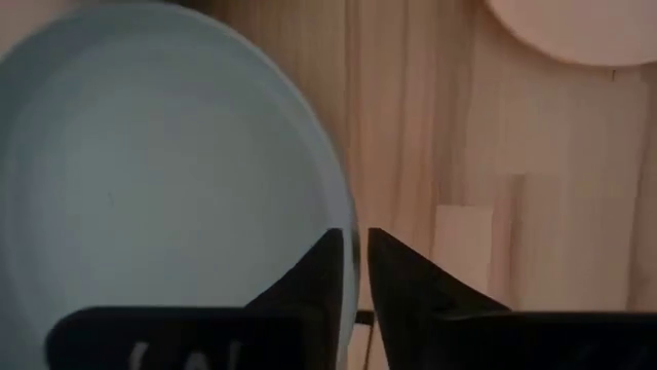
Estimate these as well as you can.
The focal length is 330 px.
The distance from the gripper fingertips to the grey plate @ (x=175, y=190) is what?
1. 0.4 in 2. 3.4 in 3. 0.8 in 4. 1.7 in
2. 3.4 in
